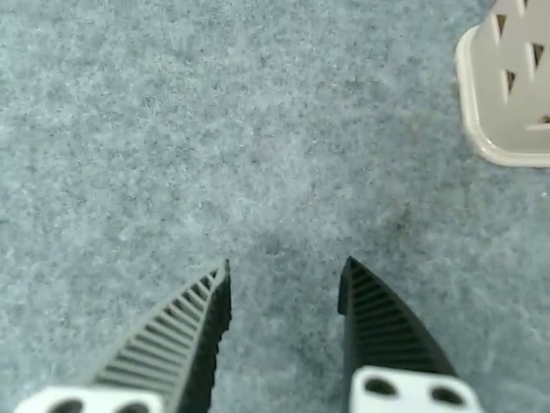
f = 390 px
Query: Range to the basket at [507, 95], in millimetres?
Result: 138 mm
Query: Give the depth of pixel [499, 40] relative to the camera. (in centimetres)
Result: 14.0 cm
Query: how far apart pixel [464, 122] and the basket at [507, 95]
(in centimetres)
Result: 2.2 cm
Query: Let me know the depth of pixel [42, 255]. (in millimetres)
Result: 152 mm
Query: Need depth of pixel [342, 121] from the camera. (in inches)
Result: 6.3 in
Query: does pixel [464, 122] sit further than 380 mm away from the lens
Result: No
